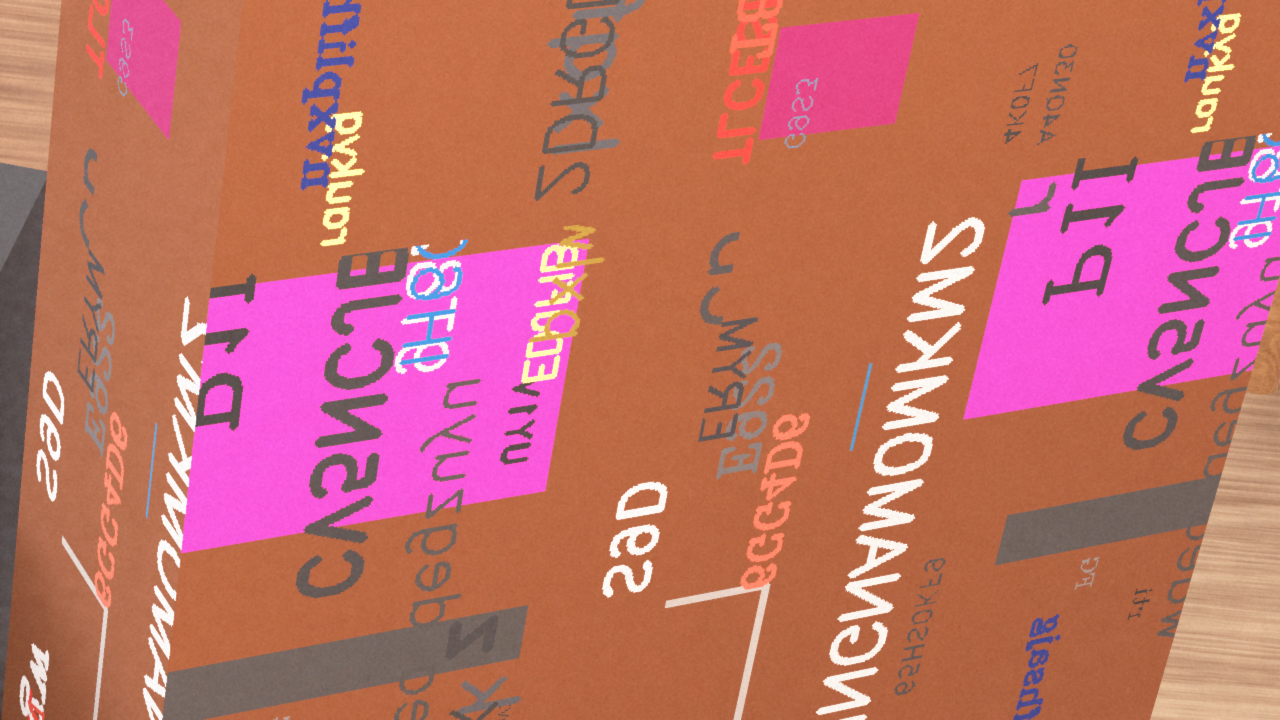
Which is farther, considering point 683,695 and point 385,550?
point 683,695

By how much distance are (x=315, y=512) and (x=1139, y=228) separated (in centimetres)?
13.4

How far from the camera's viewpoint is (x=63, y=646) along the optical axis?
53.5 cm

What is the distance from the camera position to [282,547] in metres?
0.497

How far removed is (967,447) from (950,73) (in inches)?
2.73

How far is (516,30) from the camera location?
18.42 inches

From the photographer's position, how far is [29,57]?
907 mm

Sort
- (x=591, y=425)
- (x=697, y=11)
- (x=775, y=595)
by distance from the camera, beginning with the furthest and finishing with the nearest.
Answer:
(x=775, y=595) → (x=591, y=425) → (x=697, y=11)

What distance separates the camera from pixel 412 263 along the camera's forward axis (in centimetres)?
48.1

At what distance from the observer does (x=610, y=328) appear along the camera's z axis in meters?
0.504

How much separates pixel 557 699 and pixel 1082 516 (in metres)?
0.093

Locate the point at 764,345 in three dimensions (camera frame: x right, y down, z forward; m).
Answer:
(0.018, -0.002, 0.520)

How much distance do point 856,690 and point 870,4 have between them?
0.126 m

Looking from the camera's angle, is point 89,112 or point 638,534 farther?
point 638,534

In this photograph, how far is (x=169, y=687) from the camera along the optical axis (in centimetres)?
50.1

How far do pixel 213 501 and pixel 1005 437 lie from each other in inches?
5.21

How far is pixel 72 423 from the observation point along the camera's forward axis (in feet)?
1.702

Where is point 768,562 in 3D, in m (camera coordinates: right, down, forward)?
(0.019, 0.030, 0.545)

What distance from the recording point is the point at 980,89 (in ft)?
1.684

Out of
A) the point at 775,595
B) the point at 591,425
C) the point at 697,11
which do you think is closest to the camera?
the point at 697,11

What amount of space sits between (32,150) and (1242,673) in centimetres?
109.7

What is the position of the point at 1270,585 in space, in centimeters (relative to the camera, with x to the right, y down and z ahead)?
(33.1, 11.9, 191.9)

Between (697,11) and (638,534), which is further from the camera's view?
(638,534)
